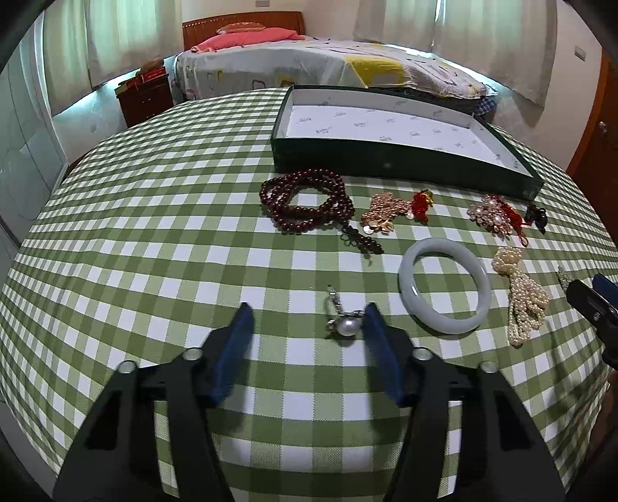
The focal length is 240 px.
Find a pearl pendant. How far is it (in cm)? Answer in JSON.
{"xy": [348, 326], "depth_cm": 11.4}
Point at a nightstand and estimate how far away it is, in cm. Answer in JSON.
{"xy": [146, 100], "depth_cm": 130.8}
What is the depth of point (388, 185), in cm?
20.0
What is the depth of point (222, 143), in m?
0.25
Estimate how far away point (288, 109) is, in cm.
28.1
